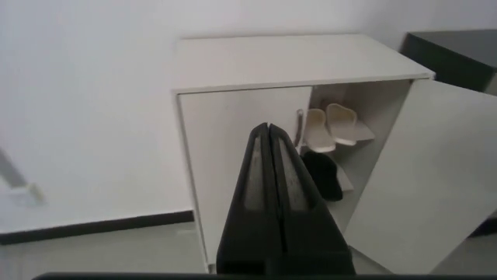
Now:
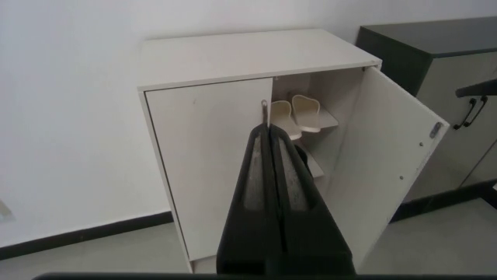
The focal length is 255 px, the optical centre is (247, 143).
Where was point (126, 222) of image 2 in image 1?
[149, 217]
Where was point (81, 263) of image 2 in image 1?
[103, 253]
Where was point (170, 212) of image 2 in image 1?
[192, 211]
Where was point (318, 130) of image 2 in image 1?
[353, 143]
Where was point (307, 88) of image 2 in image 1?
[343, 96]
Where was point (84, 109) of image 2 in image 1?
[117, 105]
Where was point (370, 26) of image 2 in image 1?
[418, 32]
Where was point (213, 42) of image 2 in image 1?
[250, 44]
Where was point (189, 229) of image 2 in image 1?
[210, 233]
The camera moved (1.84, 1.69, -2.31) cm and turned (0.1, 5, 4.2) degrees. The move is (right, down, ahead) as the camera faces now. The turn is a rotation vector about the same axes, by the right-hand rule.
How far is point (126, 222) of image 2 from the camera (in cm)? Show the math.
In image 1: (149, 217)
Lens distortion: small
Corrected for the turn = (149, 217) rotated by (-0.1, -5, -4.2) degrees = (128, 228)
Parallax in y = 228 - 222 = 6 px, too small to triangulate
Depth by eye: about 97.1 cm
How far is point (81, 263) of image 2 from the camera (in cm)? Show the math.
In image 1: (103, 253)
Lens distortion: small
Corrected for the turn = (103, 253) rotated by (-0.1, -5, -4.2) degrees = (81, 271)
Parallax in y = 271 - 263 = 8 px, too small to triangulate
Depth by eye: about 91.5 cm
